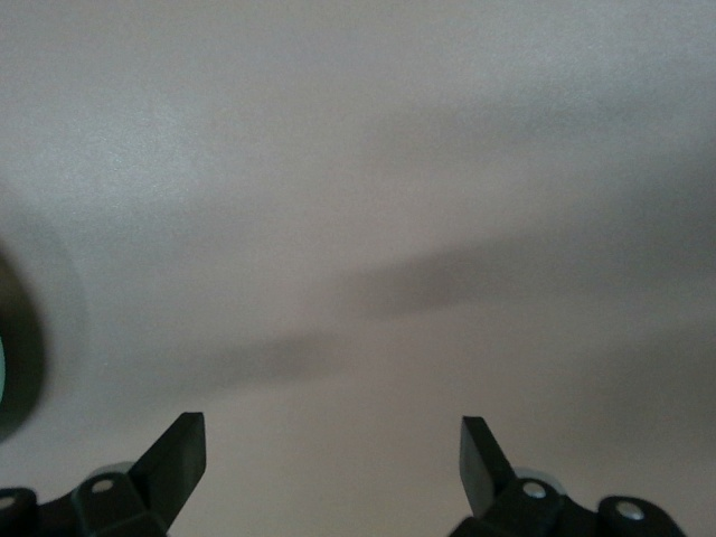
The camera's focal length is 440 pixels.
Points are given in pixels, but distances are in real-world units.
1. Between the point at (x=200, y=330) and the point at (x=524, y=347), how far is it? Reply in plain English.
Between the point at (x=524, y=347) and the point at (x=200, y=330), the distance is 21 centimeters.
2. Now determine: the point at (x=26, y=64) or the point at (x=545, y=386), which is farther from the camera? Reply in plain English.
Between the point at (x=26, y=64) and the point at (x=545, y=386), the one lying at greater depth is the point at (x=545, y=386).
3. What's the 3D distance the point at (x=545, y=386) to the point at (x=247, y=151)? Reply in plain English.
The point at (x=545, y=386) and the point at (x=247, y=151) sit about 24 centimeters from each other.
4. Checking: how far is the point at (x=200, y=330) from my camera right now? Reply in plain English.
The point at (x=200, y=330) has a depth from the camera of 27 centimeters.
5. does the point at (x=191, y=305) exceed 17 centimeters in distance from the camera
Yes.
